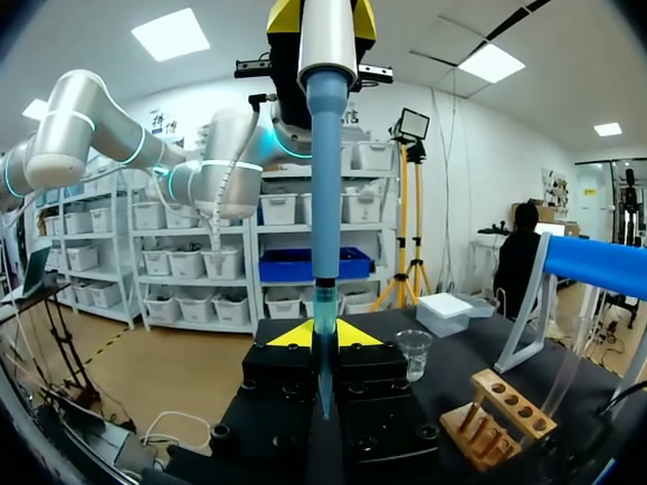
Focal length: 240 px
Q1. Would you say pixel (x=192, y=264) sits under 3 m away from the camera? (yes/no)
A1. yes

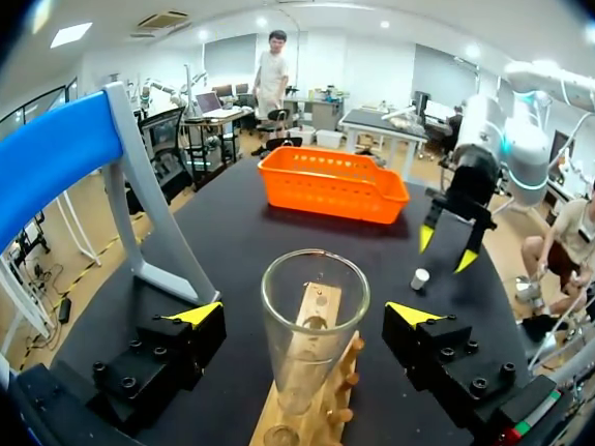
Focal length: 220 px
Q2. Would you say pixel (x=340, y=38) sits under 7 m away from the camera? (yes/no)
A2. yes

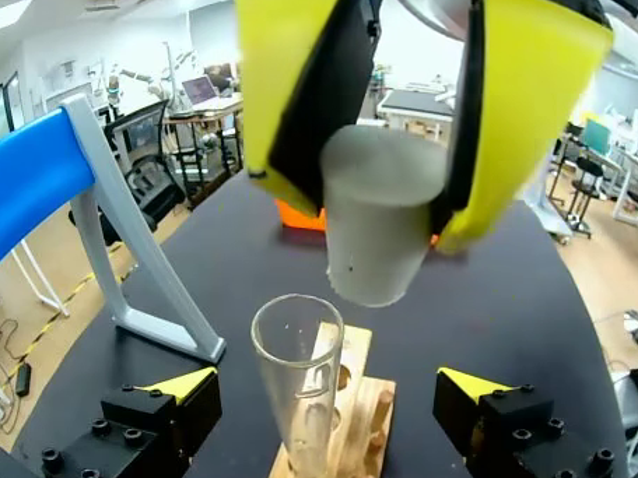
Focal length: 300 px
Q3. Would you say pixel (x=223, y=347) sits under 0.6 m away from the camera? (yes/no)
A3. yes

